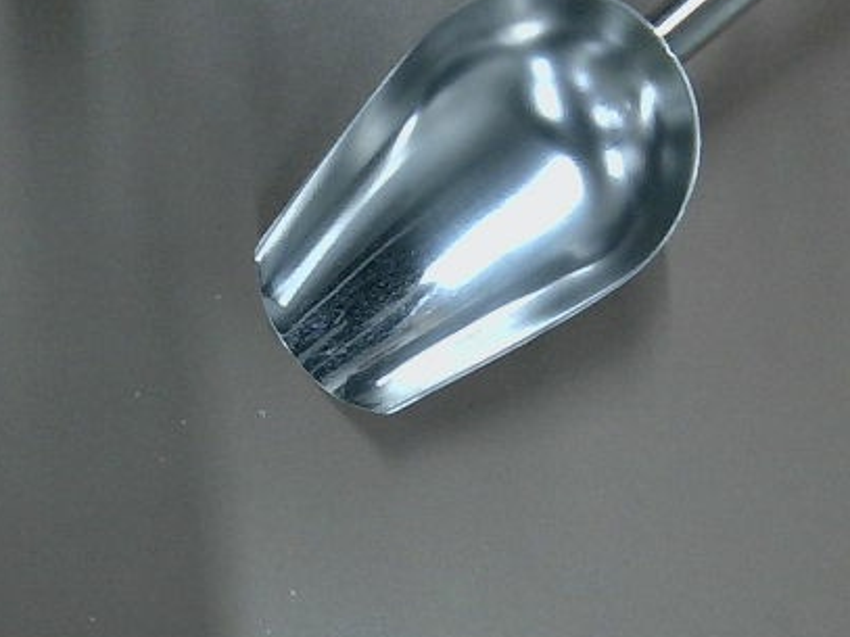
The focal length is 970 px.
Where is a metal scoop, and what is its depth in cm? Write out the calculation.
Position in the image: (506, 182)
Edge pixels: (442, 24), (660, 243)
Apparent size = sqrt((660 - 442)^2 + (243 - 24)^2) = 309 px
Physical size: about 9.4 cm
Distance from the camera = focal length * physical size / apparent size = 970 * 9.4 / 309 = 29.5 cm
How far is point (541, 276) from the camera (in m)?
0.304
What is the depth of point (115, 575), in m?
0.334
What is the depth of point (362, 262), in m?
0.310
